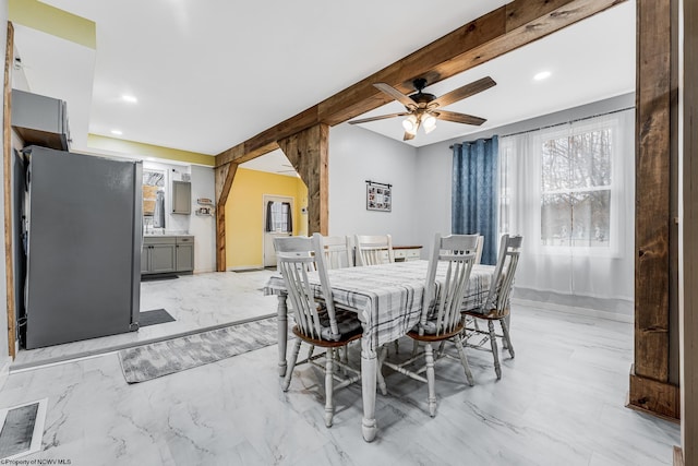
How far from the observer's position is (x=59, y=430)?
155 cm

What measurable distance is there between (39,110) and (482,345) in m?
4.21

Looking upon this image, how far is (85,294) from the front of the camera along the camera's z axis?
2729 mm

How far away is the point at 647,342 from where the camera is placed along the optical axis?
5.61 ft

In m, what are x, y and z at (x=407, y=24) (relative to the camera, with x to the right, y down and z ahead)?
(0.46, -1.65, 2.38)

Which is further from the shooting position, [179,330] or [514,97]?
[514,97]

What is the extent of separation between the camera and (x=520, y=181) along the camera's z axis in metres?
4.23

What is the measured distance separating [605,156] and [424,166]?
2606 mm

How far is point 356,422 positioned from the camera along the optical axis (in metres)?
1.62

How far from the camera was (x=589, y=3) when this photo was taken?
6.17 ft

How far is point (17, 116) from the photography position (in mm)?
2344

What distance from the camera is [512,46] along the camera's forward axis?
7.55 feet

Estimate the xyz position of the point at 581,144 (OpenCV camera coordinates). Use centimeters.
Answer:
(290, -110, 373)

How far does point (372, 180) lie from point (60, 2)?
146 inches

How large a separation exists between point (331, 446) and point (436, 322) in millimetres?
851

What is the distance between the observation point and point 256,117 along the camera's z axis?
14.3 ft

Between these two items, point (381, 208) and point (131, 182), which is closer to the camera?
point (131, 182)

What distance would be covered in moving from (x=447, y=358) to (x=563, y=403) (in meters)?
0.81

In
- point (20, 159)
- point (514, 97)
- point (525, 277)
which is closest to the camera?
point (20, 159)

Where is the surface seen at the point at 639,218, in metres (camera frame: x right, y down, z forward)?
(1.67, -0.08, 1.72)

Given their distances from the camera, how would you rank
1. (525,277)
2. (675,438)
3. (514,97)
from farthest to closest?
(525,277), (514,97), (675,438)

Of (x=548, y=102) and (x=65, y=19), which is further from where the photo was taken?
(x=548, y=102)

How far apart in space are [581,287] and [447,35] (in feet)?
11.1
